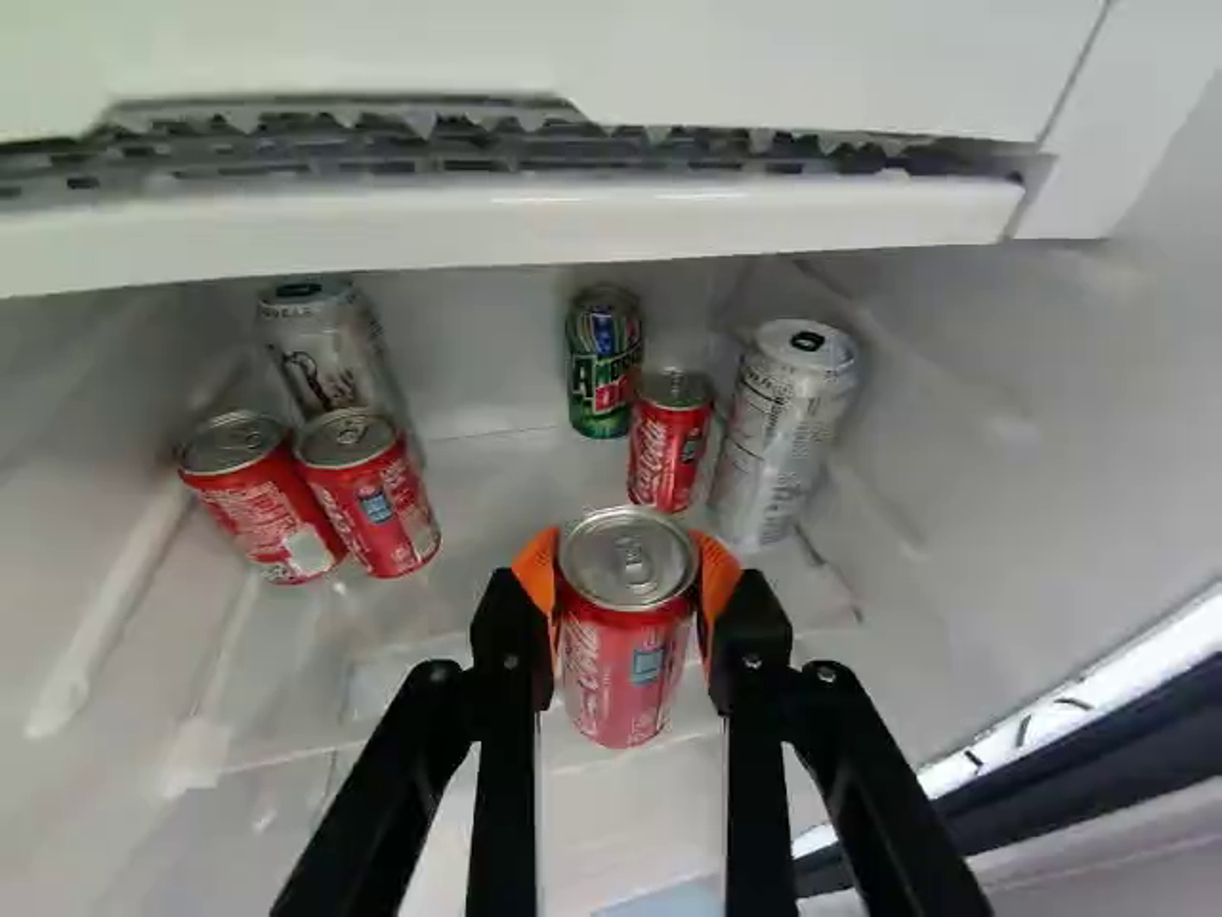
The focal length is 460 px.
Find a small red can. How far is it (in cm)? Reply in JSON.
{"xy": [669, 446], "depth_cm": 31.4}
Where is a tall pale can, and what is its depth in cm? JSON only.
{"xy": [781, 436], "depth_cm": 25.8}
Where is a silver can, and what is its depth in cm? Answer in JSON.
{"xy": [327, 348], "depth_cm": 26.9}
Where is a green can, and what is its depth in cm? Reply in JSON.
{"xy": [606, 365], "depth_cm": 36.7}
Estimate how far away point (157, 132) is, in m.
0.084
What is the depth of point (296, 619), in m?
0.292
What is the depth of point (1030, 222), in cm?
13.6
